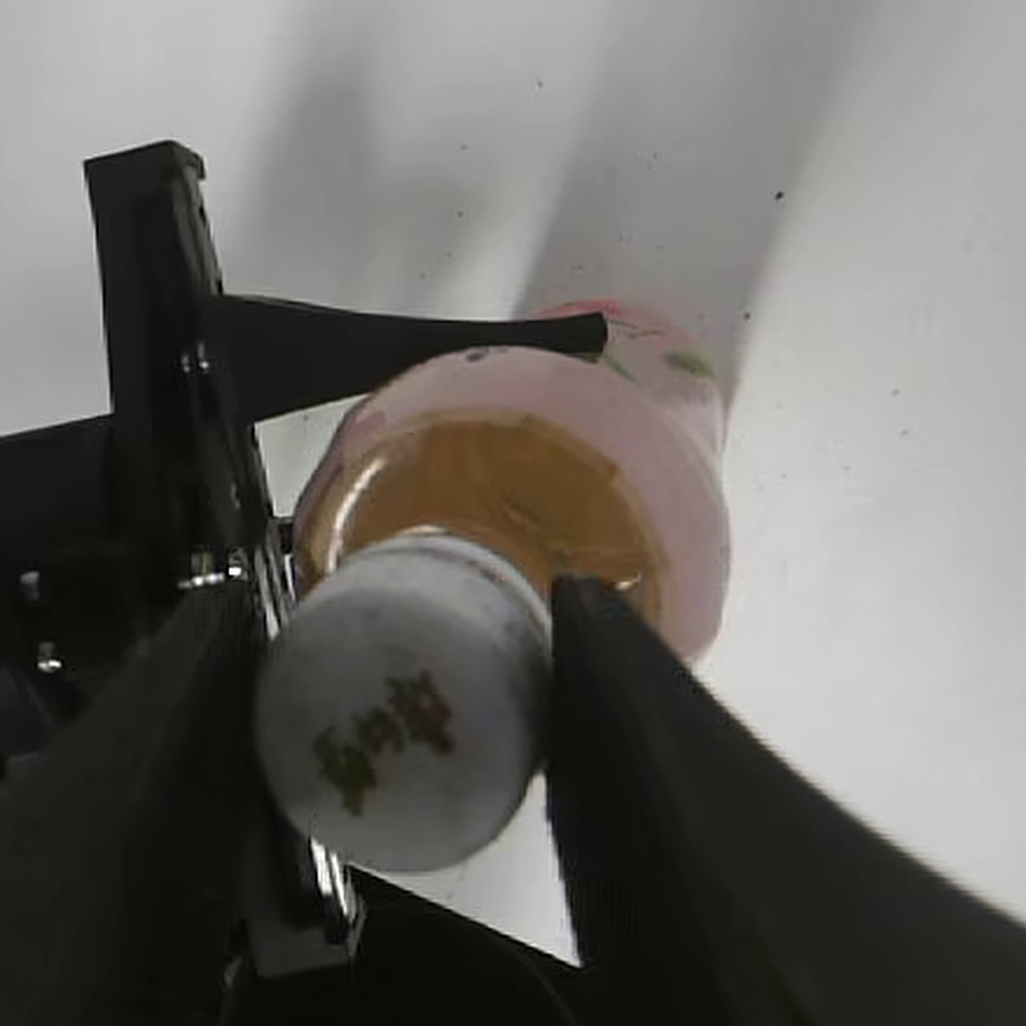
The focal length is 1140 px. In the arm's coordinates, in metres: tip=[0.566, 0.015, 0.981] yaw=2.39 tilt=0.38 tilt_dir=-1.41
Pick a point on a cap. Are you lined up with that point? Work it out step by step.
Cap: pixel (396, 716)
Going straight down, the gripper lands at: (408, 667)
Error right in the picture ~ 0.004 m
Error up in the picture ~ 0.002 m
Picture right, in the arm's axes = (cos(yaw), sin(yaw)) = (cos(2.39), sin(2.39)) = (-0.731, 0.683)
Picture up, in the arm's axes = (-sin(yaw), cos(yaw)) = (-0.683, -0.731)
Move = error right * picture right + error up * picture up = 0.004 * (-0.731, 0.683) + 0.002 * (-0.683, -0.731) = (-0.004, 0.001) m
Target = tip + move = (0.566, 0.015) + (-0.004, 0.001) = (0.562, 0.016) m
Length of the move = sqrt((-0.004)**2 + 0.001**2) = 0.004 m
Lined up (within 0.02 m)? 0.004 < 0.02, so yes
